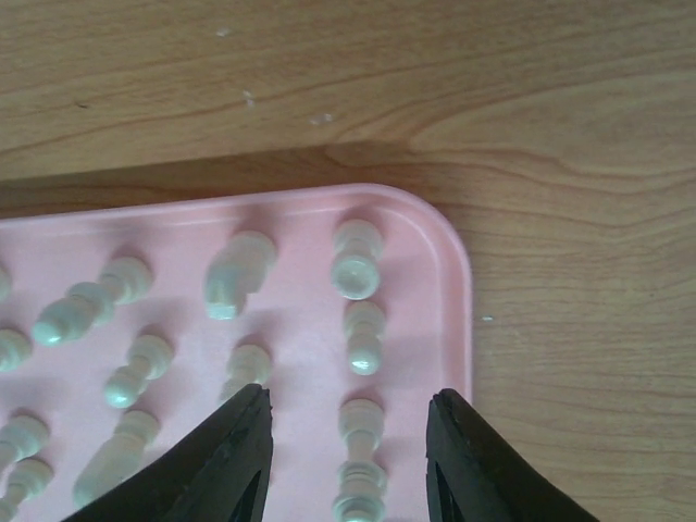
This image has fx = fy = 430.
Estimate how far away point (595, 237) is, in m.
0.141
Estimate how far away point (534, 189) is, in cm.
13.6
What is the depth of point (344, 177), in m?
0.138
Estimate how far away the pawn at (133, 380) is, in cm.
14.7
